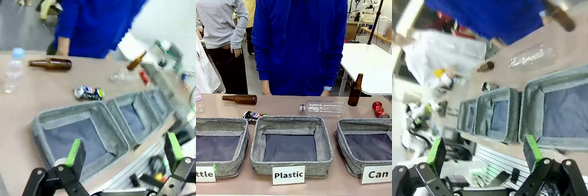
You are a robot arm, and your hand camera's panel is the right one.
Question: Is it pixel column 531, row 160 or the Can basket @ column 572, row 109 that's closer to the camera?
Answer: It looks like pixel column 531, row 160 is nearer.

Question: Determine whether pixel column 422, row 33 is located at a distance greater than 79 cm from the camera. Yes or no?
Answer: Yes

